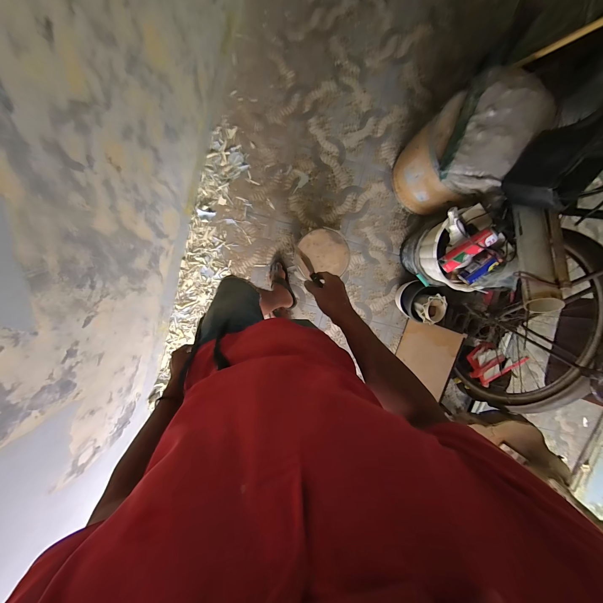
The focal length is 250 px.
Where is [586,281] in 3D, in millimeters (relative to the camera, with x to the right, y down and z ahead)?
(898, -64, 800)

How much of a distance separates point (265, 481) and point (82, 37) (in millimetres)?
883

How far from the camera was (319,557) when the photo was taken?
0.472ft

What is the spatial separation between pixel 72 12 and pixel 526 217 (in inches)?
52.69

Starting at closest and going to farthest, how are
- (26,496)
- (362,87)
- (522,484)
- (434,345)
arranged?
(522,484), (26,496), (434,345), (362,87)

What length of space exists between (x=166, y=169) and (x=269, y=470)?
1123mm

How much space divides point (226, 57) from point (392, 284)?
4.583ft

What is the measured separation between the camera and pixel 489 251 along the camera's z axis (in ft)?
3.109

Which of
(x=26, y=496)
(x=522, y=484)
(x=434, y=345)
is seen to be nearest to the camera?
(x=522, y=484)

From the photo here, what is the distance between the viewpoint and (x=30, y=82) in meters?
0.459

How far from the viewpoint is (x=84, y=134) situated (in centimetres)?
59.1

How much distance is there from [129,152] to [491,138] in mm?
1168

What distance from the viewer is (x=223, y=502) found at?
18.5 centimetres

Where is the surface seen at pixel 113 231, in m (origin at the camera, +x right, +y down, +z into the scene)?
(-0.569, -0.211, 0.769)

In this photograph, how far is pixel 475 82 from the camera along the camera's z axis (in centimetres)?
96.0

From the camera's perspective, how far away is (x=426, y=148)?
1.039 metres

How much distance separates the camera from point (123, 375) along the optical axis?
103.8cm

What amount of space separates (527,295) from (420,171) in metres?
0.638

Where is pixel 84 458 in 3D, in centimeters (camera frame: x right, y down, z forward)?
(-78.6, 56.9, 92.0)

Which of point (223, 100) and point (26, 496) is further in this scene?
point (223, 100)

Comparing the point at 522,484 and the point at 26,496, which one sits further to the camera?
the point at 26,496

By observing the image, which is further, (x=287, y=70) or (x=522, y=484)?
(x=287, y=70)

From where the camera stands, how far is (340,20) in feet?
4.193
